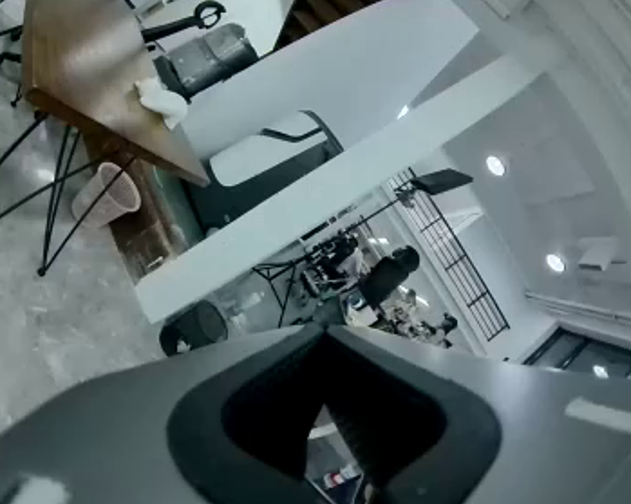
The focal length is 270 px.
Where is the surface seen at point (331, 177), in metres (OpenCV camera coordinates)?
(0.074, -0.336, 1.209)

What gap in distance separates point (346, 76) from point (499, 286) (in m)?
7.93

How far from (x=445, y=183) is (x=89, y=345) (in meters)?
2.24

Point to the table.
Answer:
(76, 35)

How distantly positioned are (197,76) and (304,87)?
134.1cm

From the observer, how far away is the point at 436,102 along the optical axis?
1.17m

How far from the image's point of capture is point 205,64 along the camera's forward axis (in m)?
2.26

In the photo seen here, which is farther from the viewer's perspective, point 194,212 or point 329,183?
point 194,212

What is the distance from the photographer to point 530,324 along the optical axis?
7.26 m

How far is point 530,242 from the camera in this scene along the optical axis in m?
6.71

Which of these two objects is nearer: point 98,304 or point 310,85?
point 98,304

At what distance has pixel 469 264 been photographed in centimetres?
727.5

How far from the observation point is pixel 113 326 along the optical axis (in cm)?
105.6

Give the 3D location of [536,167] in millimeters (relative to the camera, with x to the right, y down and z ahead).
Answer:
(4975, -1699, 4907)

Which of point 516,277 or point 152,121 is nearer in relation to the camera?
point 152,121

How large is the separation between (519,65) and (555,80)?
0.996 ft

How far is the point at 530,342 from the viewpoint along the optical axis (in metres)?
6.99

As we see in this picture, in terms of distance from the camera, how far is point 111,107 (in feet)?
1.32
